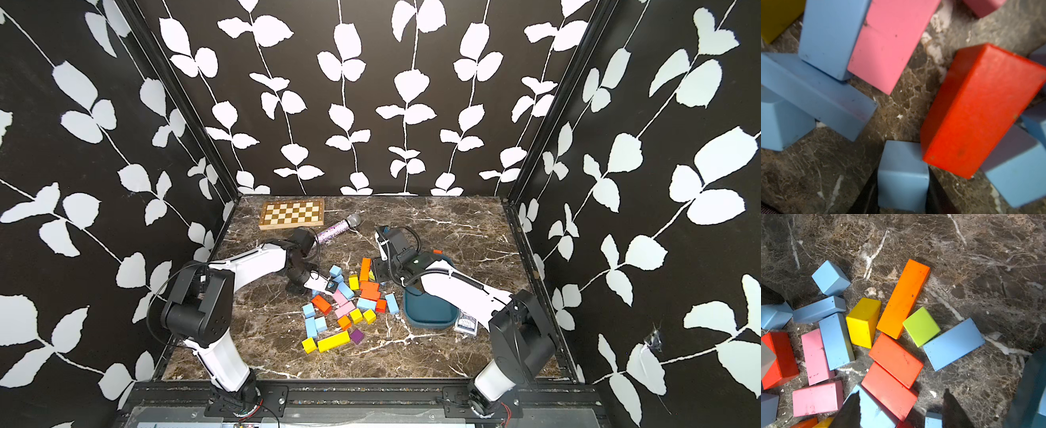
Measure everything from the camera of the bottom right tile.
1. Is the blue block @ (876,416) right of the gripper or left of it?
left
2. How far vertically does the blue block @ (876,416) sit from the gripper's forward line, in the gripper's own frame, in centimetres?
11.1 cm down
